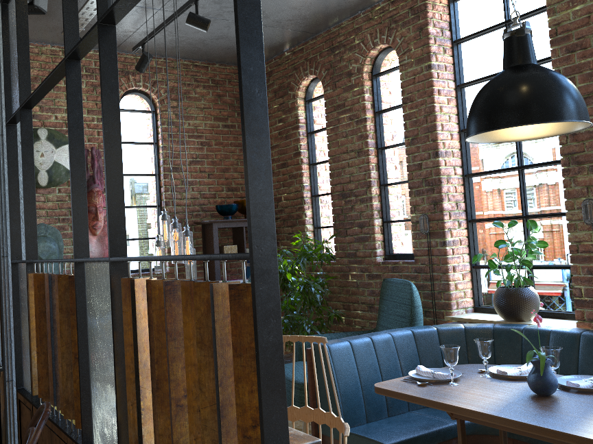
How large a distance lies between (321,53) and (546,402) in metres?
3.72

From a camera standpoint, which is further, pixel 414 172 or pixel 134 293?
pixel 414 172

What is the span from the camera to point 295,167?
5949mm

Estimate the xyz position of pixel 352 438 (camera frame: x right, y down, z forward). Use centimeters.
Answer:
(30, 119, 340)

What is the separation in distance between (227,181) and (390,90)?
1.95m

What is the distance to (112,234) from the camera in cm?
161

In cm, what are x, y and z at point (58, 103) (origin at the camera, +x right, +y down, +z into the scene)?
(-211, -106, 517)

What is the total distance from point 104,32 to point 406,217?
3706 mm

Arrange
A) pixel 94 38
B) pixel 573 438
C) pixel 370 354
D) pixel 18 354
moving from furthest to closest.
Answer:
pixel 370 354, pixel 18 354, pixel 573 438, pixel 94 38

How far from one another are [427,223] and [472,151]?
2.09ft

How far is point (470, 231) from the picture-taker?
468 centimetres

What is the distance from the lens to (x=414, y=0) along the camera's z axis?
4670 millimetres

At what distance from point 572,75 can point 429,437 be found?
2253 mm

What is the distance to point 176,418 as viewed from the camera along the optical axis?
130 cm

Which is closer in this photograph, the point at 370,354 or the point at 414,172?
the point at 370,354

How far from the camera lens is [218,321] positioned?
1.13 meters

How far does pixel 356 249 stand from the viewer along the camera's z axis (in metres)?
5.29

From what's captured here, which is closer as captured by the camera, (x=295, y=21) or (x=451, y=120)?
(x=451, y=120)

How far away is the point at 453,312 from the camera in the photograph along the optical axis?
4532 millimetres

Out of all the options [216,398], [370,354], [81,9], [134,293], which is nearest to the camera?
[216,398]

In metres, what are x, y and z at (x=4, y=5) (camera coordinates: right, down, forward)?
(-1.41, -1.05, 2.77)

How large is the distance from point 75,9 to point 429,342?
2.96 meters

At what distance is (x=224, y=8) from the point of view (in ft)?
15.6
